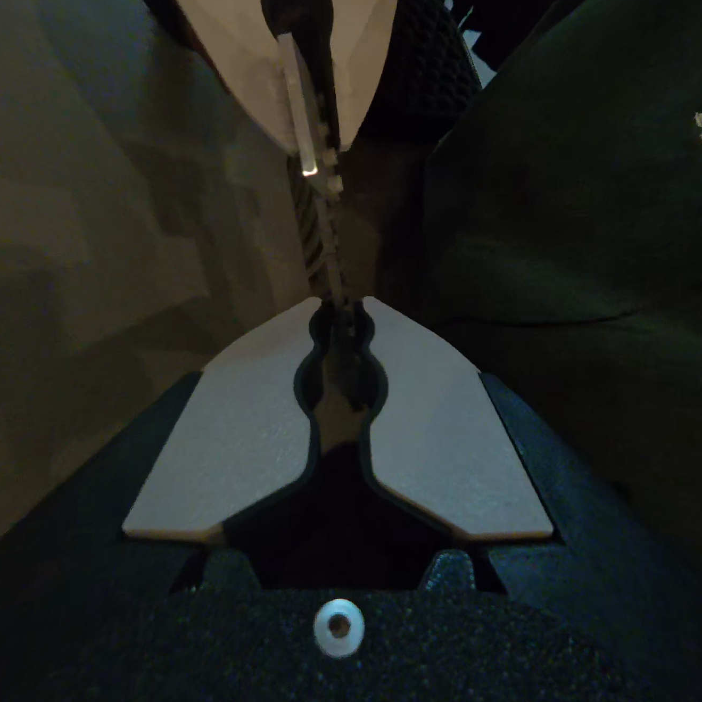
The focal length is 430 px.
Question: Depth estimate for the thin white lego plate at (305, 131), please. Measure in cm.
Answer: 10.9 centimetres.

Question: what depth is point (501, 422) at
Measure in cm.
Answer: 8.4 centimetres.

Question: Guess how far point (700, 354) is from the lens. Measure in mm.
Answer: 160 millimetres.

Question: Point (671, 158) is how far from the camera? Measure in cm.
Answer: 17.9 centimetres.

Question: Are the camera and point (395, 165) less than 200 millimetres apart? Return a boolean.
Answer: False

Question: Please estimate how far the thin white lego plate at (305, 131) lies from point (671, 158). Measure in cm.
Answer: 16.5 centimetres.

